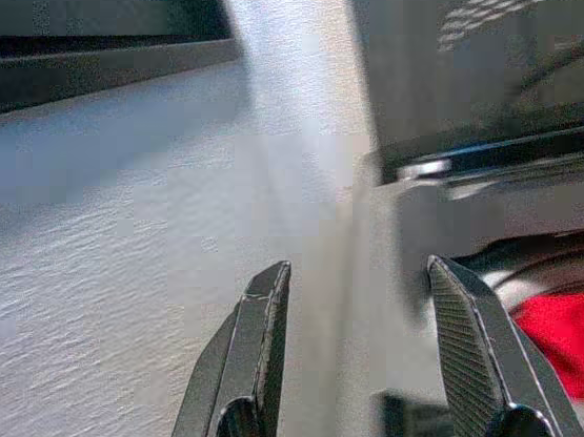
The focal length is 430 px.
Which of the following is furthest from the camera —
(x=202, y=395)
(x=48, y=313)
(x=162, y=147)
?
(x=162, y=147)

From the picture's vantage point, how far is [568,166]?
39.1 centimetres

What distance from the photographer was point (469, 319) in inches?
3.23

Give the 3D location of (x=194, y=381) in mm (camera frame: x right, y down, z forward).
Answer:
(-17, 28, 73)

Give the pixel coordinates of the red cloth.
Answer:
(570, 340)

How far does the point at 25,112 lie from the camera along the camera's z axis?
23.9 centimetres

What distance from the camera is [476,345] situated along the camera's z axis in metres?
0.08

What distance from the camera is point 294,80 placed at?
66.5 centimetres

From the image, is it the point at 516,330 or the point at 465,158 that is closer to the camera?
the point at 516,330

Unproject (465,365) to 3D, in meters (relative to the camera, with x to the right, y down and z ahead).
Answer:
(0.034, 0.029, 0.082)

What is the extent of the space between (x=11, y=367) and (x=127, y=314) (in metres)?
0.09

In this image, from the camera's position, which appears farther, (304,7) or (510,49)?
(304,7)

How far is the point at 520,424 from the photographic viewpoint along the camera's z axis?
2.61 inches

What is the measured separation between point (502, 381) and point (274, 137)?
0.60 metres

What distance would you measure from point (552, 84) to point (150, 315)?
0.42 metres

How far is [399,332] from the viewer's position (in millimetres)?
255

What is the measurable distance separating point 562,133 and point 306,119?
371 mm

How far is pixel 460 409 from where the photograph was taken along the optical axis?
8.3cm
